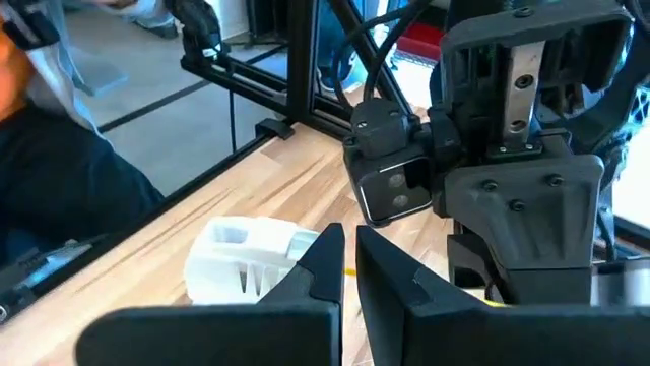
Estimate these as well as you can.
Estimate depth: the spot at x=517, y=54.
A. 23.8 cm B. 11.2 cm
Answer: B
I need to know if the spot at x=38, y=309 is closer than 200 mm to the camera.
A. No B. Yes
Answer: A
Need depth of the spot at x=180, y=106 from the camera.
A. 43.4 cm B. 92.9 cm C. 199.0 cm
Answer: C
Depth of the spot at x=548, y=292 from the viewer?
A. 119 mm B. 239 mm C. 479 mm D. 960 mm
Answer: A
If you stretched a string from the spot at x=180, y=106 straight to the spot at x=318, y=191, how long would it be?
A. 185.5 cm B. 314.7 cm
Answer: A
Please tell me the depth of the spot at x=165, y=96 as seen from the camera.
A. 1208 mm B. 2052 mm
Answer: B
